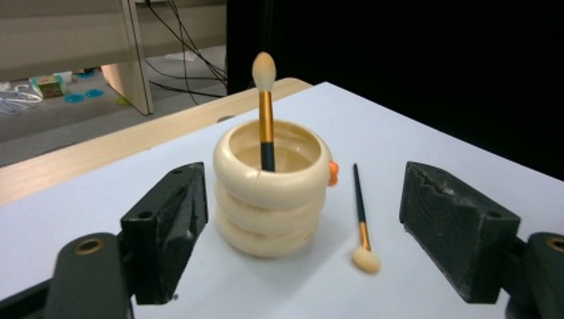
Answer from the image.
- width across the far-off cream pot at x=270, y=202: 92 mm
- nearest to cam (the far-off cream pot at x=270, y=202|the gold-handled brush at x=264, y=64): The far-off cream pot
